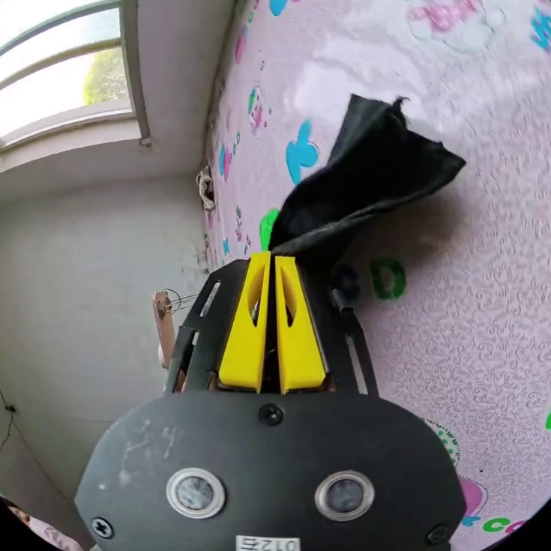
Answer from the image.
Taking depth into account, what's the distance between point (x=126, y=273) and point (x=454, y=312)?
1.90 metres

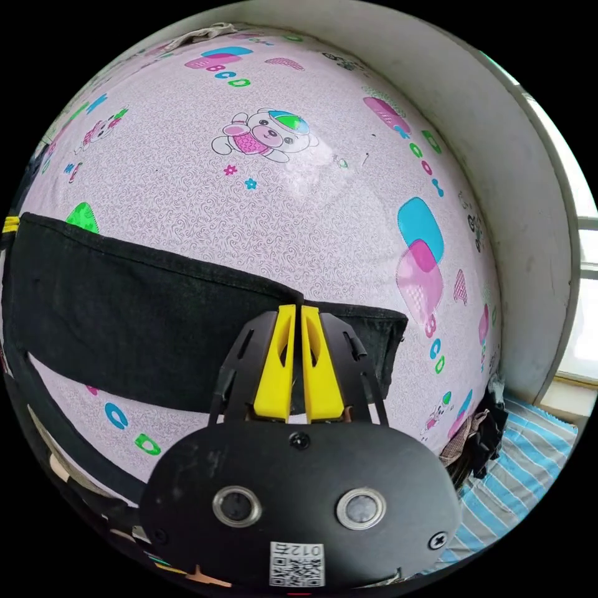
Taking depth into account, what's the distance between point (x=321, y=374) and point (x=326, y=443)?
0.03 metres

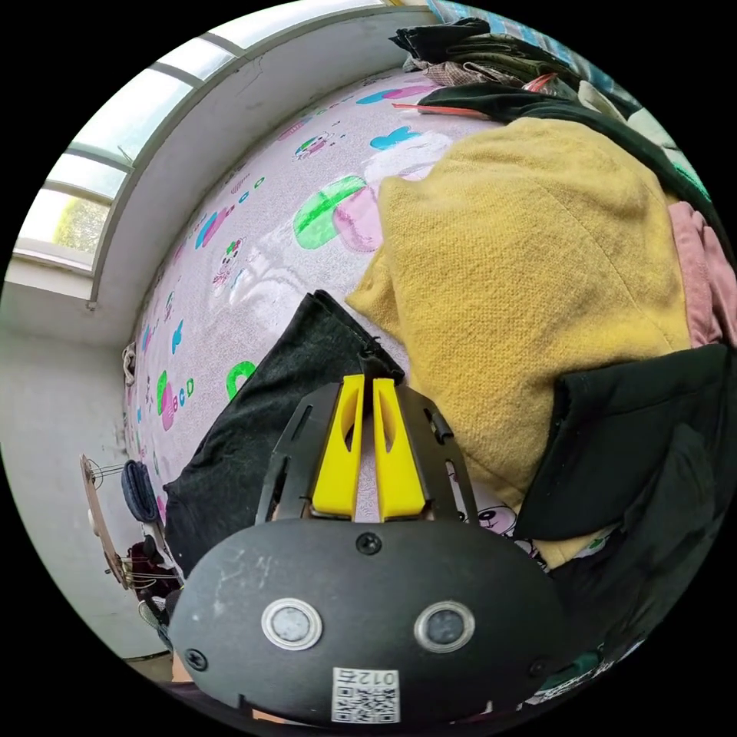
Taking depth into account, what's the distance between point (x=266, y=290) and point (x=242, y=208)?
0.39 metres

